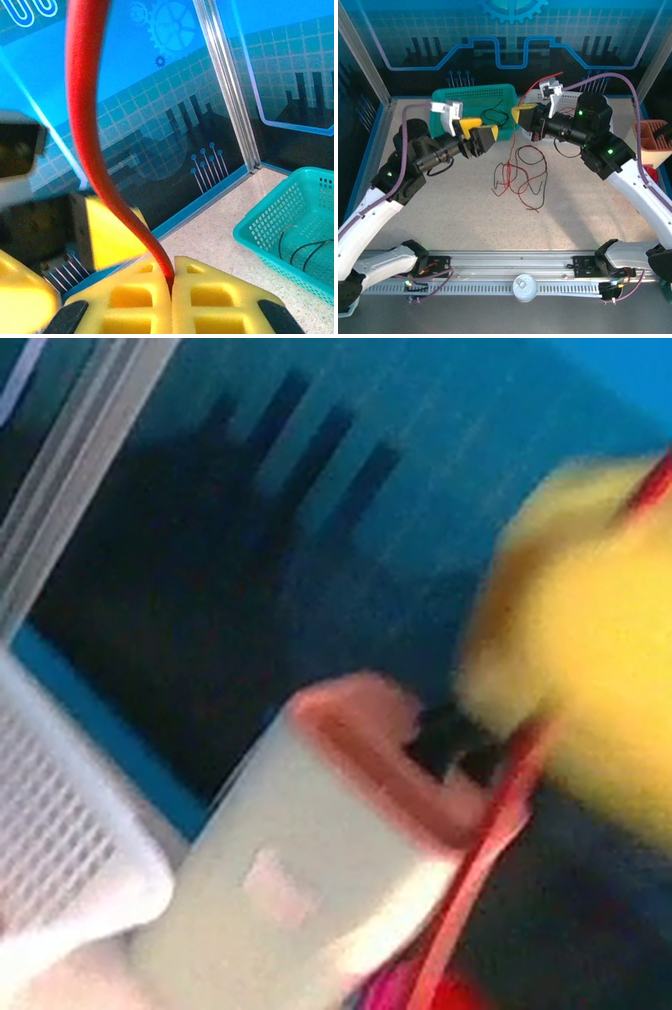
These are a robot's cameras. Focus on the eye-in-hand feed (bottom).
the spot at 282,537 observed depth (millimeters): 864
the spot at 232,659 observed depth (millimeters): 897
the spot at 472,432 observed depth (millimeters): 788
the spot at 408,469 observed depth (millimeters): 812
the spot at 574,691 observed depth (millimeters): 135
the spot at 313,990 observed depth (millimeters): 662
